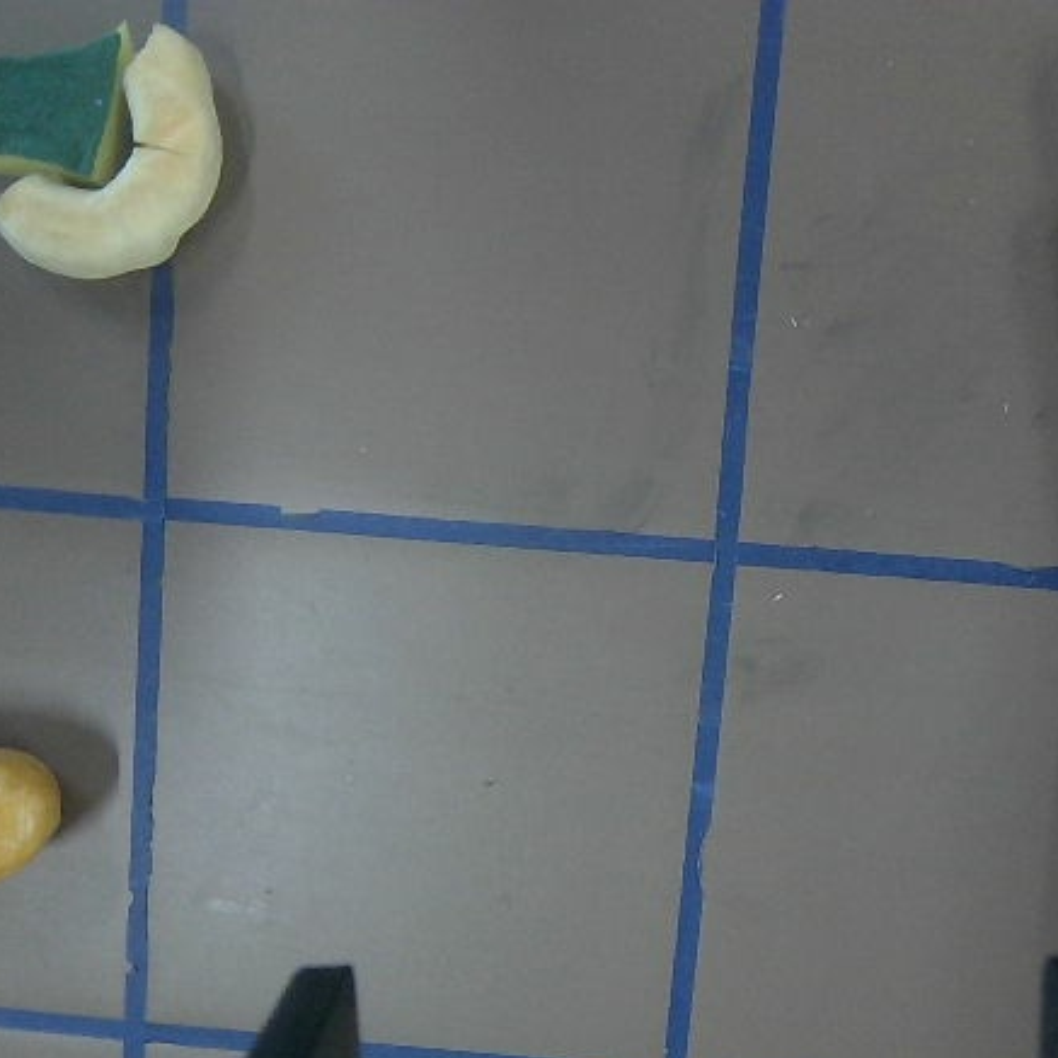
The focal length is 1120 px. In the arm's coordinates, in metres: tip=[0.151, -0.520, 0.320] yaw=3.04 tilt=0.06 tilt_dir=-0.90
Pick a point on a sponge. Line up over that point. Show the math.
Sponge: pixel (37, 115)
Going straight down, the gripper lands at: (671, 675)
Error right in the picture ≈ -0.245 m
Error up in the picture ≈ 0.228 m
Picture right, in the arm's axes = (cos(yaw), sin(yaw)) = (cos(3.04), sin(3.04)) = (-0.995, 0.101)
Picture up, in the arm's axes = (-sin(yaw), cos(yaw)) = (-0.101, -0.995)
Move = error right × picture right + error up × picture up = -0.245 × (-0.995, 0.101) + 0.228 × (-0.101, -0.995) = (0.221, -0.252) m
New position = tip + move = (0.151, -0.520) + (0.221, -0.252) = (0.372, -0.772) m
Length of the move = √(0.221² + (-0.252)²) = 0.335 m
Lined up before moving (within 0.02 m)? 0.335 ≥ 0.02, so no
